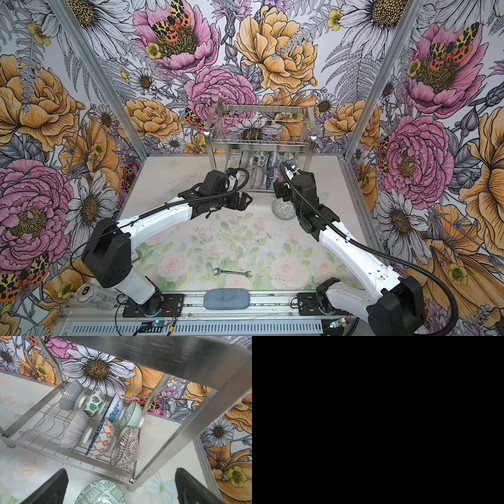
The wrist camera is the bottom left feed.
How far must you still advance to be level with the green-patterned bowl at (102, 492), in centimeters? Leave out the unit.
10.8
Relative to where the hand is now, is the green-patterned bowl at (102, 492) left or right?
left
